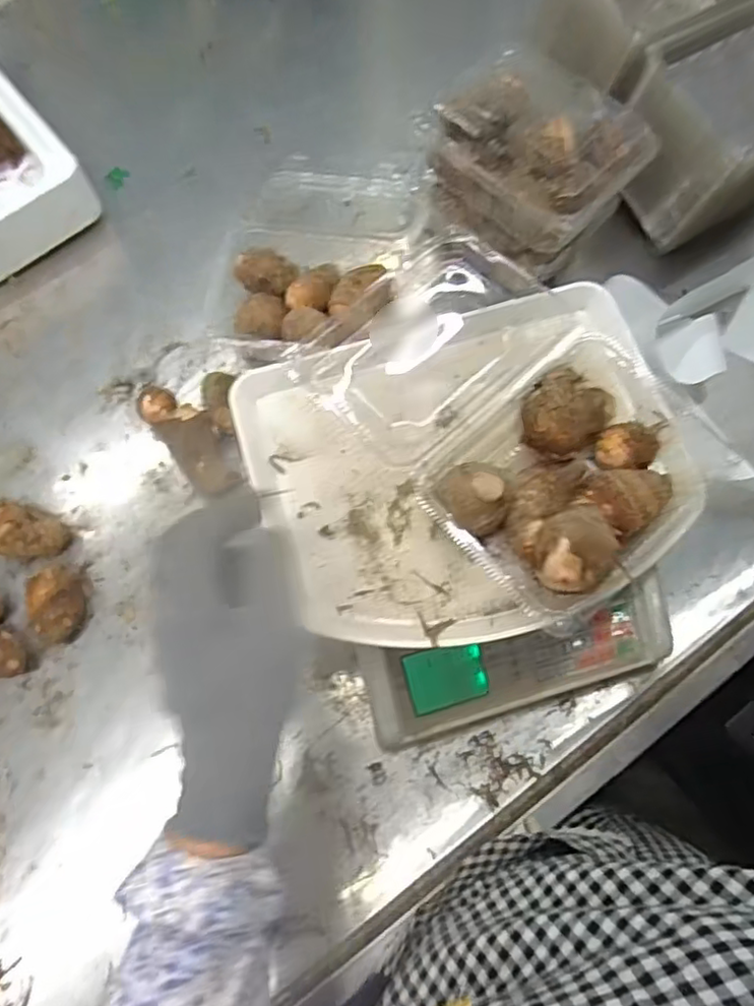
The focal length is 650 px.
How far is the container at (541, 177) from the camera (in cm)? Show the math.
Opposite edges: (435, 105), (612, 209)
Physical size ≈ 17.7 cm
Apparent size = √((612 − 435)² + (209 − 105)²) = 205 px
Depth = focal length × physical size / apparent size = 650 × 17.7 / 205 = 56.1 cm
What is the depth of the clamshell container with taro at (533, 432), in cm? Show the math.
Opposite edges: (405, 254), (630, 584)
Physical size ≈ 26.9 cm
Apparent size = √((630 − 405)² + (584 − 254)²) = 399 px
Depth = focal length × physical size / apparent size = 650 × 26.9 / 399 = 43.8 cm
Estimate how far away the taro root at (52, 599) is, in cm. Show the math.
Opposite edges: (56, 562), (56, 645)
Physical size ≈ 6.6 cm
Apparent size = 645 − 562 = 83 px
Depth = focal length × physical size / apparent size = 650 × 6.6 / 83 = 51.7 cm
